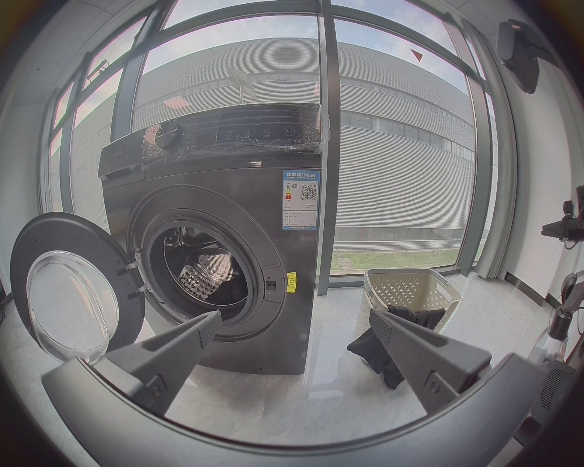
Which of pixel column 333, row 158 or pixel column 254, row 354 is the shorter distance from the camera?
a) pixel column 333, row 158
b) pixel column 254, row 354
b)
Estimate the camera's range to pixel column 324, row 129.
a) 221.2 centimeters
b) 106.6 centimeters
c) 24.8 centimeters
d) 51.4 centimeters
c)
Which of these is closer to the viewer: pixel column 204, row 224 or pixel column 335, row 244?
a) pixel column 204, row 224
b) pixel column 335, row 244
a)
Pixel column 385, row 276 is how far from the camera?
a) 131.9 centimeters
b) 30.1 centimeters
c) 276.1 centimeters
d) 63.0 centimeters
d)
